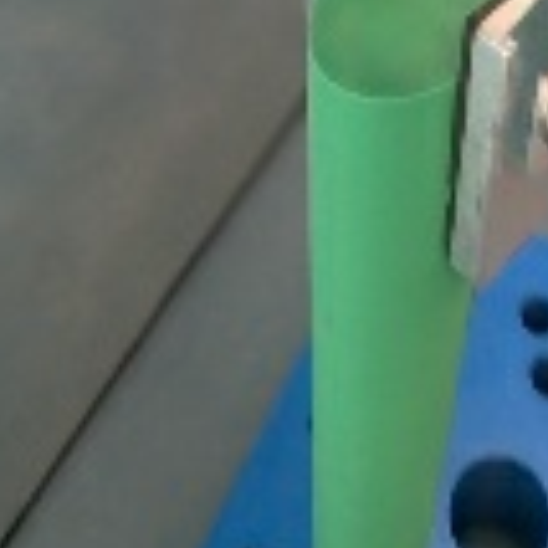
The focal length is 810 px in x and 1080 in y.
### Could you tell me how far apart the spot at (161, 407) and the spot at (17, 381) really are? No need to be exact.
3 in

### Could you tell me how far apart the spot at (432, 64) and the spot at (151, 181) really are? No need to be exact.
14 in

### quick q: the spot at (17, 381) farther from cam than the spot at (432, 64)? Yes or no?
yes

